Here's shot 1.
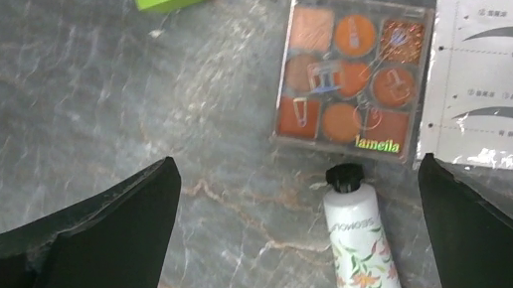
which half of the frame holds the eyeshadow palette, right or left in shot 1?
right
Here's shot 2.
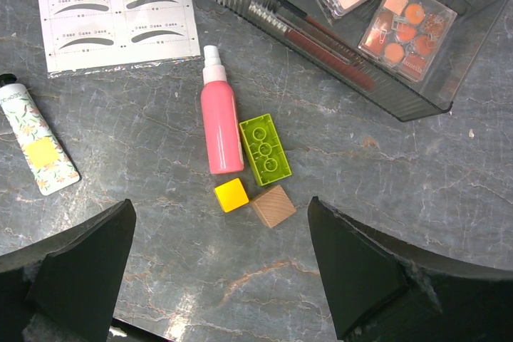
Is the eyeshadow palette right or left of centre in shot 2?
right
